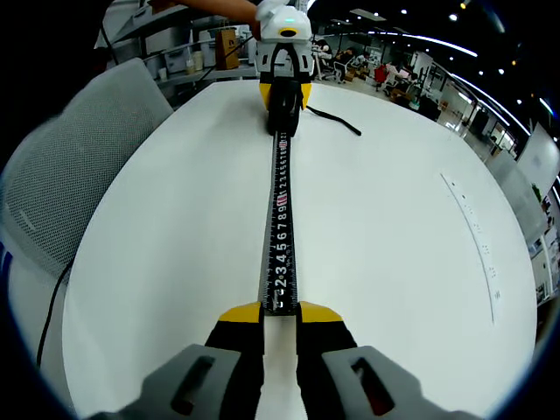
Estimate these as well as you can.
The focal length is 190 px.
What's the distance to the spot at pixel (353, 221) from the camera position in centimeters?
18.0 centimetres
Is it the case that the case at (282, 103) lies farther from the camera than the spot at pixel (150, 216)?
Yes
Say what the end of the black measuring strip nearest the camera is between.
the gripper's two fingers
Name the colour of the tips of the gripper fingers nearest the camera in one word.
Yellow
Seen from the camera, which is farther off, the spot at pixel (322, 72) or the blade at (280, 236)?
The spot at pixel (322, 72)
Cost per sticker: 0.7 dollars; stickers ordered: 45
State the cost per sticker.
The cost per sticker is 0.7 dollars.
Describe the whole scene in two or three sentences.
A gripper with yellow-tipped fingers holds the end of a black tape measure stretched out over a white table. At the far side, another device and a person's arm are at the other end of the tape. Behind the table is a large indoor workspace with chairs, shelves and ceiling lights.
